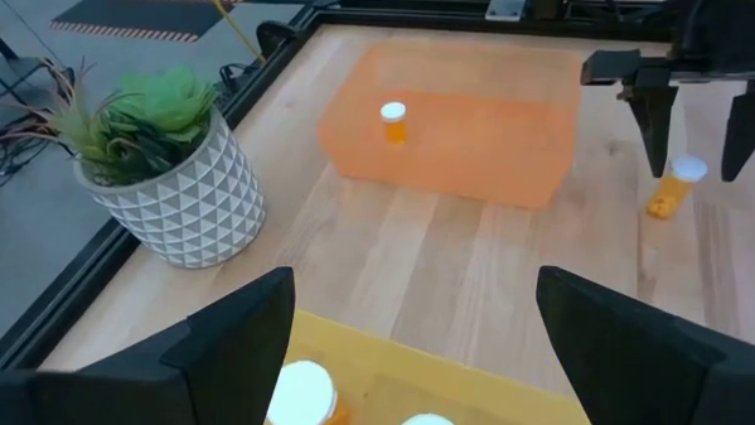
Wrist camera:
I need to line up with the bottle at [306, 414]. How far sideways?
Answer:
5.6 cm left.
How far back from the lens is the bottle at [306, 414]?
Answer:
25.0 cm.
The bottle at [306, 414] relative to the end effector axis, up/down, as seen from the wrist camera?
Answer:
14.5 cm down.
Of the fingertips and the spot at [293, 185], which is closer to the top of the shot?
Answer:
The spot at [293, 185].
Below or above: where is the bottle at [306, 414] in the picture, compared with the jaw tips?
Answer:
Below.
